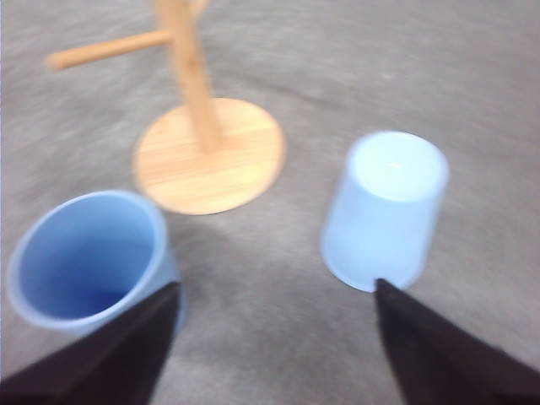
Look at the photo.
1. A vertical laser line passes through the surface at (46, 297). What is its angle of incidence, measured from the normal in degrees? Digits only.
84
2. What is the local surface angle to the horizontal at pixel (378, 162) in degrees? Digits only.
3
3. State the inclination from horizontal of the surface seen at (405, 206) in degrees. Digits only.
81
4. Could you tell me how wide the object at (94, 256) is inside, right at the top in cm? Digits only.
7.7
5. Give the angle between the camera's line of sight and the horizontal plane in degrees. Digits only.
55
